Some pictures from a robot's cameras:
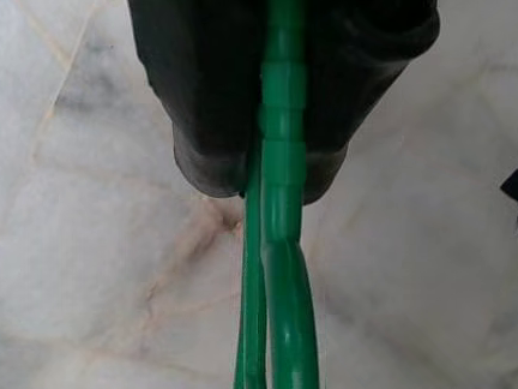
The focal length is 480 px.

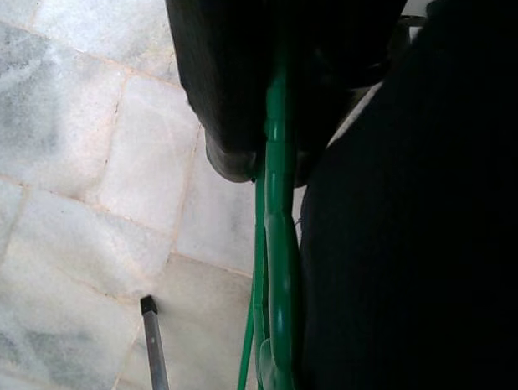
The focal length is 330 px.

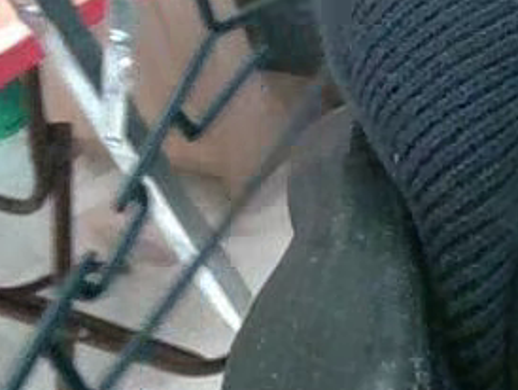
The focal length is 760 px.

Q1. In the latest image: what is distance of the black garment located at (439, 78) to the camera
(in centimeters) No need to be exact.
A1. Around 6 cm.

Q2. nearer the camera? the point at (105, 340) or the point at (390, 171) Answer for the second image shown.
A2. The point at (390, 171), by the look of it.

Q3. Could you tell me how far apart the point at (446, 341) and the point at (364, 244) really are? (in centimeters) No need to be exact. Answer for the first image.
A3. They're about 25 cm apart.

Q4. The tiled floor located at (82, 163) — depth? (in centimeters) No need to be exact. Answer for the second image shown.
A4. Approximately 56 cm.

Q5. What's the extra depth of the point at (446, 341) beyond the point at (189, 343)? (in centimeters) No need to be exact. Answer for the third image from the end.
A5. 16 cm.

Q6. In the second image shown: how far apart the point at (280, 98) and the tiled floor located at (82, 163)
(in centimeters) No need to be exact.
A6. Just about 58 cm.

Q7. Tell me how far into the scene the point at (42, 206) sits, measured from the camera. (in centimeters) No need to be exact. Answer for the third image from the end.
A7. It's about 59 cm away.

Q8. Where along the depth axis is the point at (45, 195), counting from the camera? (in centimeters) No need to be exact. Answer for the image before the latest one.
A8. Its depth is about 56 cm.

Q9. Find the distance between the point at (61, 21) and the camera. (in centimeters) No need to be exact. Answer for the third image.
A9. It's roughly 47 cm from the lens.

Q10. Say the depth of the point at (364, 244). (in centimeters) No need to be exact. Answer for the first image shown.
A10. It's 69 cm away.

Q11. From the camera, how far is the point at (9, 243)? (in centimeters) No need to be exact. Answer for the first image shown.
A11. 59 cm from the camera.

